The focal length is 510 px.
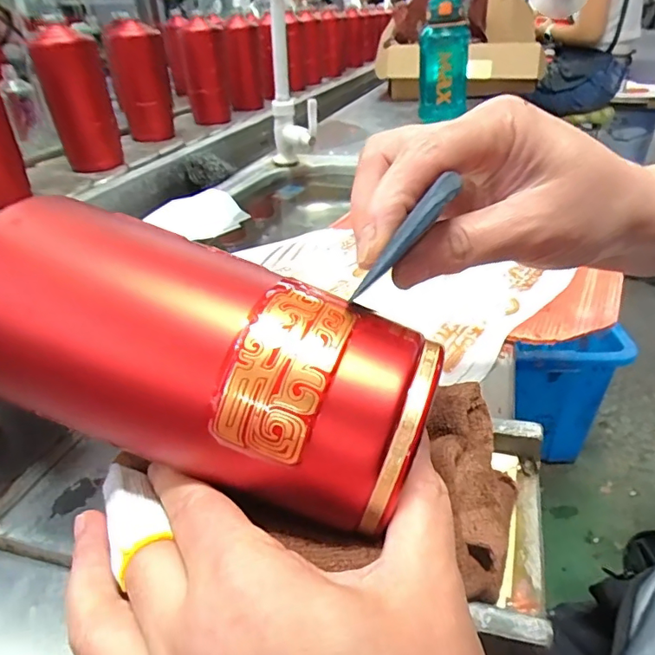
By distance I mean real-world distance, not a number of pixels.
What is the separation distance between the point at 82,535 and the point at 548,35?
2662 mm

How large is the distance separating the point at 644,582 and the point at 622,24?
248.7 centimetres

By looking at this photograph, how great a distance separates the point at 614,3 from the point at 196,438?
2.537 metres

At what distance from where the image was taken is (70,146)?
2.299ft

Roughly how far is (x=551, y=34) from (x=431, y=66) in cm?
162.2

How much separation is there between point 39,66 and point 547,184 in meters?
0.707

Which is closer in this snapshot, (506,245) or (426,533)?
(426,533)

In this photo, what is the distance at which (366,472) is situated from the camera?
0.168 m

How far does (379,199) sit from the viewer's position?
185 millimetres

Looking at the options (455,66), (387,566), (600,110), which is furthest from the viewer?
(600,110)

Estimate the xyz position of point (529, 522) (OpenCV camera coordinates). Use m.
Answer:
(0.084, 0.081, 0.212)

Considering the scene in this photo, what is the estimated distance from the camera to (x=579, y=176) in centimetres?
19.7

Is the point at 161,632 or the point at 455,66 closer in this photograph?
the point at 161,632

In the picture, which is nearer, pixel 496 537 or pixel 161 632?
pixel 161 632

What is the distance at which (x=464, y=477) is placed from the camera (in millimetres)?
201

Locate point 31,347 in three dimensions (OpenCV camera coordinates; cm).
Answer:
(-10.4, 0.7, 18.0)

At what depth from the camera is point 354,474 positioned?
0.553 feet

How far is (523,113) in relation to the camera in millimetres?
197

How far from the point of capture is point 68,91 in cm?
67.2

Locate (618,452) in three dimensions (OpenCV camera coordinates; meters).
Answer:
(0.644, 0.278, 1.135)

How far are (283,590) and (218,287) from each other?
107mm

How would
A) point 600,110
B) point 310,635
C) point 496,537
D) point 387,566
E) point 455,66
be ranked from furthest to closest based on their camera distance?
1. point 600,110
2. point 455,66
3. point 496,537
4. point 387,566
5. point 310,635

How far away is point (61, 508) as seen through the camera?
0.792 ft
